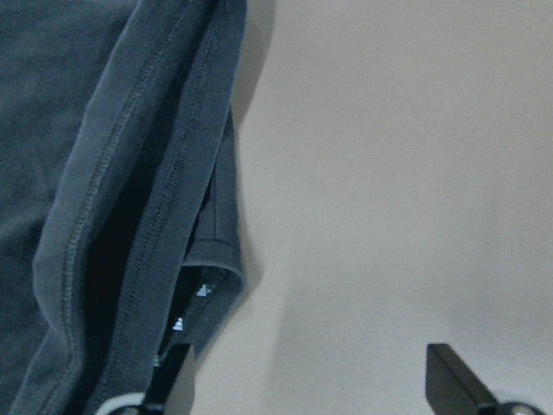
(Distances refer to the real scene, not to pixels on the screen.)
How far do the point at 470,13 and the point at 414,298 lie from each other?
218 millimetres

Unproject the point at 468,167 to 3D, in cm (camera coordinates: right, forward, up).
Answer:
(12.3, 25.8, 2.5)

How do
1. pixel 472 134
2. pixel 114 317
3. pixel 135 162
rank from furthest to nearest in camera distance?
pixel 472 134
pixel 135 162
pixel 114 317

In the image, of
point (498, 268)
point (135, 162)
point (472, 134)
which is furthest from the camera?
point (472, 134)

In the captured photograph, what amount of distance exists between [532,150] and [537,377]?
0.140 metres

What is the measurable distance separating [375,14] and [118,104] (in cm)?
19.8

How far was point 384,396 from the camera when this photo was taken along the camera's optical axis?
0.205 meters

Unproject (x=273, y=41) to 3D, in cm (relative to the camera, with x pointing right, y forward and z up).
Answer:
(-0.3, 27.7, 11.4)

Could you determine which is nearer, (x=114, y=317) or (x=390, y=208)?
(x=114, y=317)

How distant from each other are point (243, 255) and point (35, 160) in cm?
13.0

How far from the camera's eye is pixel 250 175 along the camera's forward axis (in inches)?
9.39

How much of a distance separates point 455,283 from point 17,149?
10.33 inches

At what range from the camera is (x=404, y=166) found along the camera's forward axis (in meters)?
0.254

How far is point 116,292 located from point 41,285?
31mm

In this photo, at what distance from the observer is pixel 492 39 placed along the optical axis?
0.947 feet

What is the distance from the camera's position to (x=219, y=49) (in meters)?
0.239

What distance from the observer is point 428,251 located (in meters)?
0.235

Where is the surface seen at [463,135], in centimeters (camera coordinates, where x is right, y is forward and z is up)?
(12.4, 26.5, 4.7)

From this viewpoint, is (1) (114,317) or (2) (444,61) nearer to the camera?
(1) (114,317)

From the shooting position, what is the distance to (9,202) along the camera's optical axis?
0.214 meters

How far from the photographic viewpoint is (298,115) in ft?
0.849

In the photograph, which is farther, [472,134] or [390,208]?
[472,134]

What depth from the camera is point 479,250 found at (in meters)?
0.238
